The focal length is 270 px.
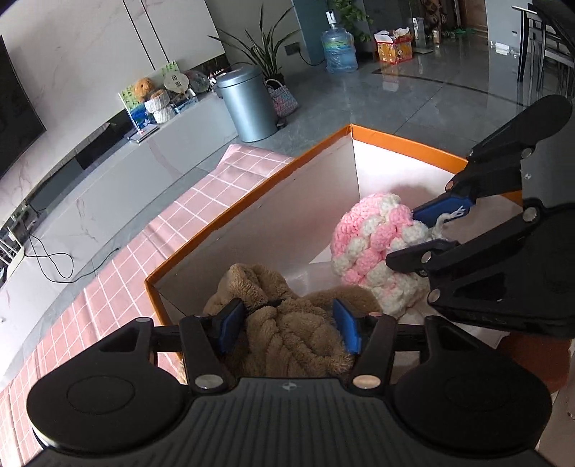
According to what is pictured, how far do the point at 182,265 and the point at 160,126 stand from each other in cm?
133.4

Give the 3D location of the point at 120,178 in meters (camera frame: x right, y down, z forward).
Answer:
(-0.833, -0.306, 1.116)

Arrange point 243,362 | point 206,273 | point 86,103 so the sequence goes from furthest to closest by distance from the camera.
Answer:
point 86,103 > point 206,273 > point 243,362

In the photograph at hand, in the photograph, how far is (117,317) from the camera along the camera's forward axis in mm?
293

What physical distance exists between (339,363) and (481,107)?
1728 millimetres

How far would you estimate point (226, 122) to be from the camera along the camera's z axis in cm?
141.2

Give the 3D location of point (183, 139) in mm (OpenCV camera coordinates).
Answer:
(-561, -532, 1279)

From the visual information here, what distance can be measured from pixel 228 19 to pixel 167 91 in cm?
67.7

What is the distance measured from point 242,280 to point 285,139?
130.2 cm

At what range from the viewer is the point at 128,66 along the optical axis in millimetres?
1048

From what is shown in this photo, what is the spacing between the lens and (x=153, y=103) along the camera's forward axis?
115.1cm

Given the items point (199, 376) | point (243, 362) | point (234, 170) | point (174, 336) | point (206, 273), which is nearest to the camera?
point (199, 376)

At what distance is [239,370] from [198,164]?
4.807 ft

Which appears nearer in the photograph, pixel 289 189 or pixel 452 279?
pixel 452 279

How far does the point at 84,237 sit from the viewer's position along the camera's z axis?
107.1 centimetres

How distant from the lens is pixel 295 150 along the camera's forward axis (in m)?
1.229

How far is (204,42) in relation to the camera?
127.2 cm

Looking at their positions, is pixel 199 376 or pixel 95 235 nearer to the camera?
pixel 199 376

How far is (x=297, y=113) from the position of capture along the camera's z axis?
4.910ft

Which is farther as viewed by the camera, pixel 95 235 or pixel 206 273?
pixel 95 235

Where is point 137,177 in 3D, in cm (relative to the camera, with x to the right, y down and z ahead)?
(-76.8, -31.9, 117.9)

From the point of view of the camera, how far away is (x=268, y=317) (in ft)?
0.417

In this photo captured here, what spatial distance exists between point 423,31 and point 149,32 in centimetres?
296.9
